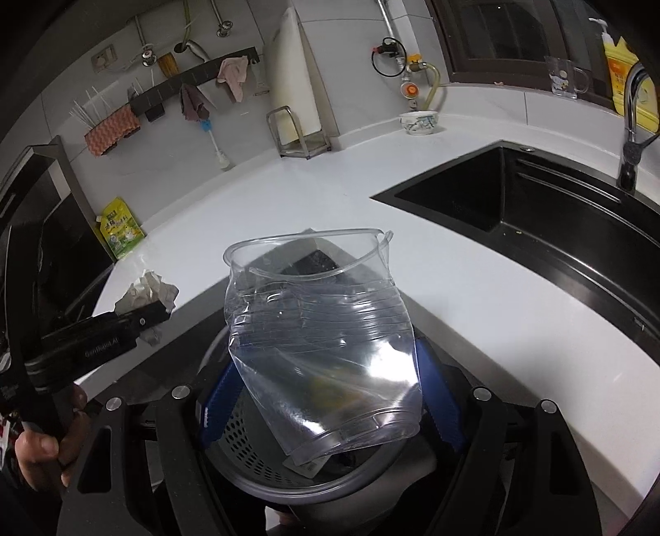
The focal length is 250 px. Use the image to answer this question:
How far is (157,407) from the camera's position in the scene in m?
0.061

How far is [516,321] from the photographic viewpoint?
5.64 inches

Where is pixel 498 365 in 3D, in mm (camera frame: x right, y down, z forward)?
(106, 53, 128)

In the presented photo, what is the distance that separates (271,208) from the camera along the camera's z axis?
1.395 ft

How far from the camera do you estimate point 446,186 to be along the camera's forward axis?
0.375 m

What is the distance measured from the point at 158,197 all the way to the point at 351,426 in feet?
2.826

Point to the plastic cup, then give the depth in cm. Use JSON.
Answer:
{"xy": [322, 330], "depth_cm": 12.0}

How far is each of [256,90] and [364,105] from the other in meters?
0.343

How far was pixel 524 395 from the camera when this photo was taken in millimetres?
111

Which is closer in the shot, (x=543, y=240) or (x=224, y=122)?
(x=543, y=240)

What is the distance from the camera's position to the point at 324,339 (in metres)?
0.118

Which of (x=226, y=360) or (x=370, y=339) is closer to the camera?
(x=226, y=360)

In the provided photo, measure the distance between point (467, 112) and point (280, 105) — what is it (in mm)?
550

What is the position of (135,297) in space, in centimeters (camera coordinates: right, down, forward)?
(-15.8, 1.3, 16.1)

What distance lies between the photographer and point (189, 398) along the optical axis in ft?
0.229

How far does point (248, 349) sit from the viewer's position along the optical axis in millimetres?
111

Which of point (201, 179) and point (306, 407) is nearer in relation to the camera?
point (306, 407)

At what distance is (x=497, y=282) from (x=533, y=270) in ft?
0.135
